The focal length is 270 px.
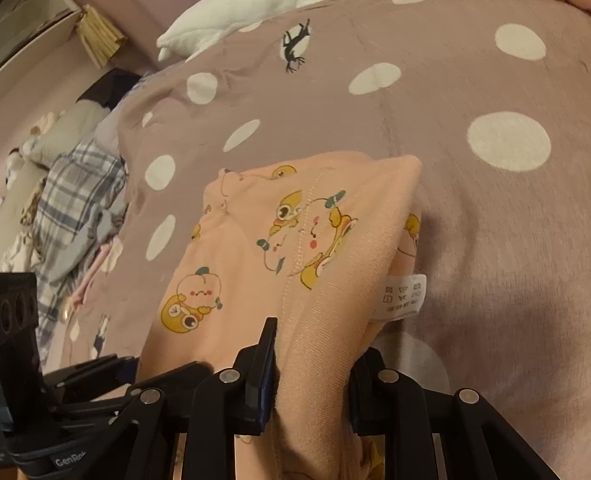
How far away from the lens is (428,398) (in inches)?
2.46

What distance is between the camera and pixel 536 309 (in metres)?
0.081

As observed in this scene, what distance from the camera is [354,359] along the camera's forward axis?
7.9 centimetres

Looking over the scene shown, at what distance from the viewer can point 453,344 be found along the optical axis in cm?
9.8

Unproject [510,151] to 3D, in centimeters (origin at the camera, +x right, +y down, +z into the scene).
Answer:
(14.0, -6.2, 12.6)

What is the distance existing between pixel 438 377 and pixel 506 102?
217 mm

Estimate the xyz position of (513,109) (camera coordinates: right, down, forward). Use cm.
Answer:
(17.0, -10.9, 14.0)

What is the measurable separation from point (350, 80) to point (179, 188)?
0.291m

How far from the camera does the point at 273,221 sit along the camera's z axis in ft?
0.516

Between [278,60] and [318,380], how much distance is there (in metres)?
0.436

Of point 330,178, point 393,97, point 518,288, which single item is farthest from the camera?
point 393,97

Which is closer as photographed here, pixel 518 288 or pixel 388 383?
pixel 388 383

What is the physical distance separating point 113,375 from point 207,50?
55.2 cm

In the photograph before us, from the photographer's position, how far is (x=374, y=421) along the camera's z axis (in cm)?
5.9

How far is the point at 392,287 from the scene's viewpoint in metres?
0.095

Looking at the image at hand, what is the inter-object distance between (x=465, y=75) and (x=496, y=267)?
0.212m

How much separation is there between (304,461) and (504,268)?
0.119 meters

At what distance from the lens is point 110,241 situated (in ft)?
1.442

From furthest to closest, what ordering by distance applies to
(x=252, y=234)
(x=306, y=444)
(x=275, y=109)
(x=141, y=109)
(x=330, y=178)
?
(x=141, y=109)
(x=275, y=109)
(x=252, y=234)
(x=330, y=178)
(x=306, y=444)

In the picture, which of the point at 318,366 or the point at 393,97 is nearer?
the point at 318,366

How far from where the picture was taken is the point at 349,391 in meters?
0.073

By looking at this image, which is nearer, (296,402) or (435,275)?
(296,402)

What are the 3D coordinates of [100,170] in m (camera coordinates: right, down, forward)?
(-0.678, -0.248, 0.719)
